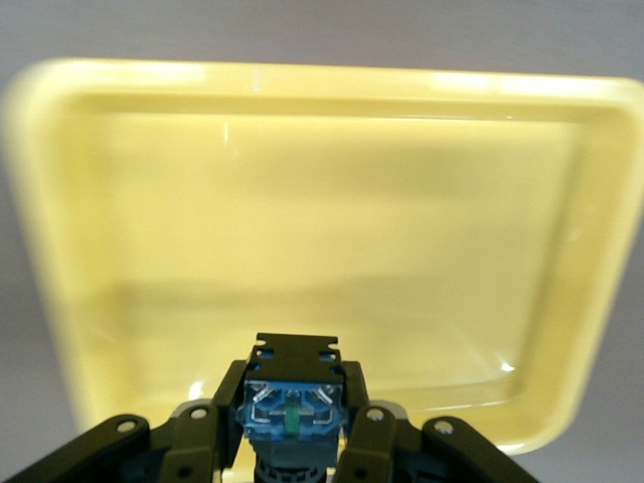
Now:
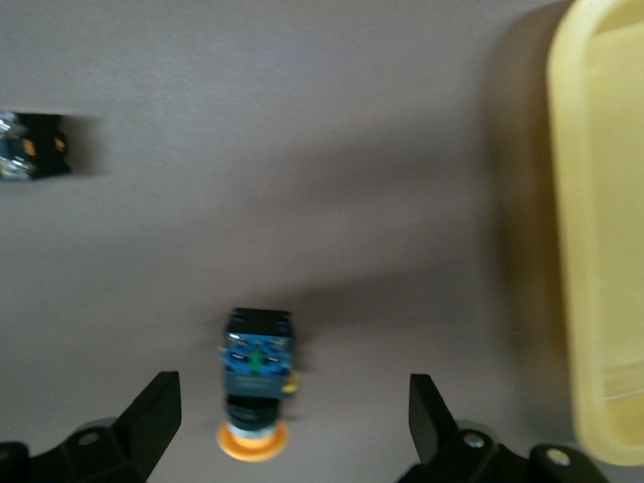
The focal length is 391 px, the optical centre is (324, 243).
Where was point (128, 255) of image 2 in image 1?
out of view
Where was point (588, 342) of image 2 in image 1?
[93, 382]
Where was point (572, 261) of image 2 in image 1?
[66, 309]
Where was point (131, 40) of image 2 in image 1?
out of view
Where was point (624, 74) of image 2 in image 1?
[161, 155]
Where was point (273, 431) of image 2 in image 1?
out of view
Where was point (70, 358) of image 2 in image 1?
out of view
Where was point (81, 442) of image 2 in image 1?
on the gripper
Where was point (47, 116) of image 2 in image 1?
out of view
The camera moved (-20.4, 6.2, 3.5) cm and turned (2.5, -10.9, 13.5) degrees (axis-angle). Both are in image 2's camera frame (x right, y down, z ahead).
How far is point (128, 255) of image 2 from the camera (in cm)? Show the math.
Match in image 1: out of view, so can't triangulate
Depth ≈ 21.5 cm
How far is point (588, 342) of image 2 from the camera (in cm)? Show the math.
Match in image 1: (93, 382)
Lens distortion: small
With the camera's turn undone = (93, 382) rotated by (-2.5, 10.9, -13.5) degrees = (217, 429)
Shift in x = 217 - 588 = -371 px
Pixels from centre = 217 - 324 = -107 px
Depth = (focal length * move right - pixels from centre * move ahead) / shift = (391 * (-20.4) - (-107) * 3.5) / (-371) = (-7976.4 - (-374.5)) / (-371) = -7601.9 / (-371) = 20.5 cm
